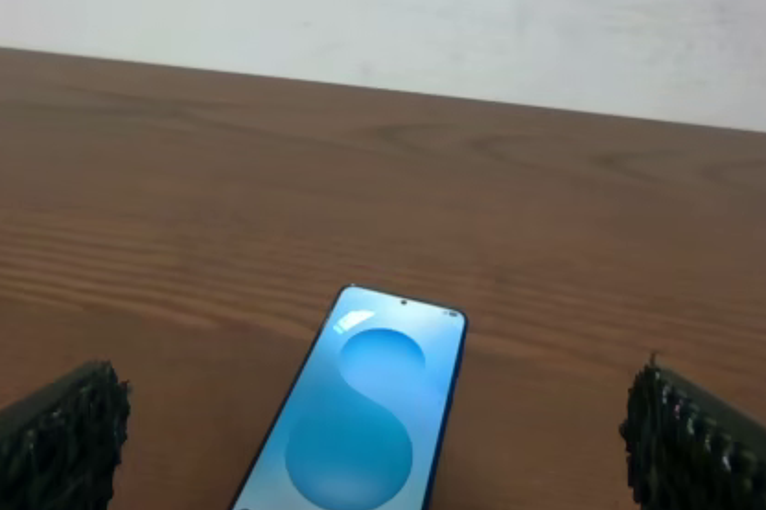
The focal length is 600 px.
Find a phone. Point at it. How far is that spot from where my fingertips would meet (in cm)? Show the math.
Where the fingertips would meet: at (375, 396), depth ≈ 9.5 cm
Phone: at (347, 457), depth ≈ 25.9 cm
Forward = object depth - fingertip depth = 25.9 - 9.5 = 16.4 cm
Right of the fingertips ≈ -1.4 cm
Down from the fingertips ≈ 8.5 cm
Straight-line distance = √(forward² + right² + down²) = √(16.4² + (-1.4)² + 8.5²) = 18.5 cm
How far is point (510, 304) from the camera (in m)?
0.36
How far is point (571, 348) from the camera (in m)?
0.34
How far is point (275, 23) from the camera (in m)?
0.61
